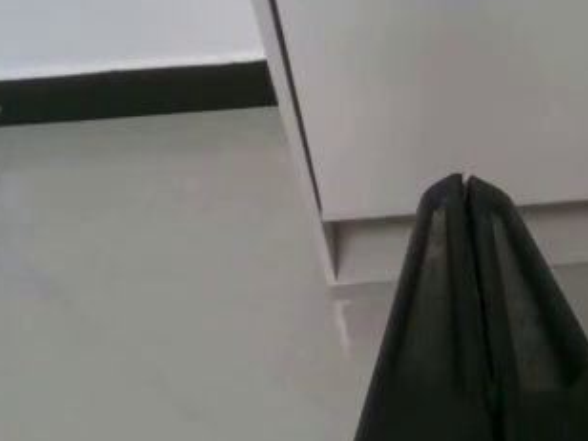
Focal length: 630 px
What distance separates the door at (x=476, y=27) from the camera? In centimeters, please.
33.4 centimeters from the camera.
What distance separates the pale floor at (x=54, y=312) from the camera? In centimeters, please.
62.3 centimeters from the camera.
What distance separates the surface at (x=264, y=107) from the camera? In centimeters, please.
71.8 centimeters from the camera.
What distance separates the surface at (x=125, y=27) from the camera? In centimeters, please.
64.8 centimeters from the camera.
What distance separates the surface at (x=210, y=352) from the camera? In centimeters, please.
57.9 centimeters from the camera.
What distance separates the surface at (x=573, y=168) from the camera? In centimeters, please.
43.7 centimeters from the camera.
